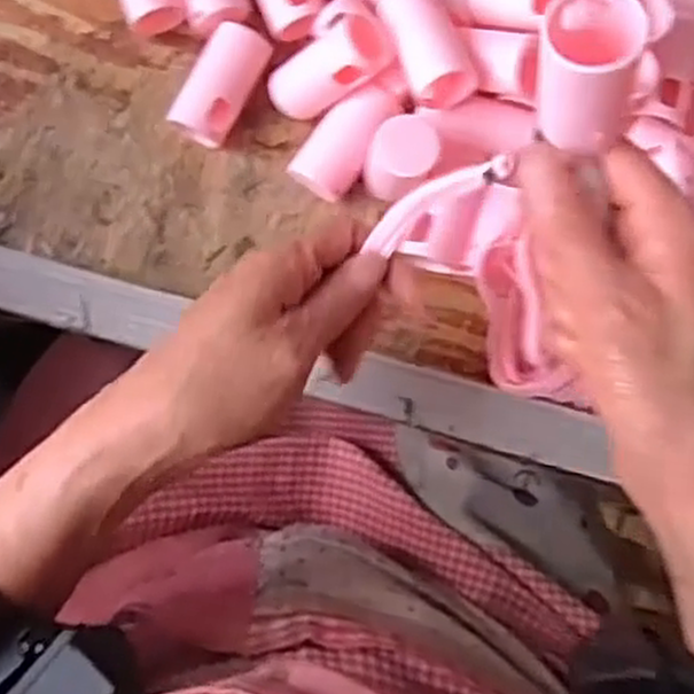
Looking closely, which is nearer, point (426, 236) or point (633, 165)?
point (633, 165)

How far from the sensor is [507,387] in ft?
1.48

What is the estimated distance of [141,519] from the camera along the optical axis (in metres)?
0.49

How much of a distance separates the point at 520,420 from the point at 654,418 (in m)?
0.17

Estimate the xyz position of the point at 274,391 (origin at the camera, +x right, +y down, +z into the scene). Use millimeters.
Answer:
(-26, 15, 325)

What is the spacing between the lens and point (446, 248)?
1.490 ft

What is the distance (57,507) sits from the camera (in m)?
0.31

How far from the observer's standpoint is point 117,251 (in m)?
0.48

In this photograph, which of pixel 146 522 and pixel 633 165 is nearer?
pixel 633 165

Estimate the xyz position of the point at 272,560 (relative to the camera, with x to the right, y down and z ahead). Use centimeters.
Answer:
(-3.7, 10.2, 46.2)

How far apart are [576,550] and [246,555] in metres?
0.18

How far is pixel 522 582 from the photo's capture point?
1.631ft

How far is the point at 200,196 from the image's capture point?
18.94 inches

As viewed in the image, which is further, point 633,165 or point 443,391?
point 443,391

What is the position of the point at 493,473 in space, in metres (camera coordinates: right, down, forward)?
(0.080, 0.067, 0.519)

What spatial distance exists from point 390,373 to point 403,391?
1.1 cm

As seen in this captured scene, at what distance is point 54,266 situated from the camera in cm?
44.9

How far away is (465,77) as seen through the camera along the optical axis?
439 mm

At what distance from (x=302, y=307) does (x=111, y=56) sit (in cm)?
23.2

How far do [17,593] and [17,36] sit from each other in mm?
306
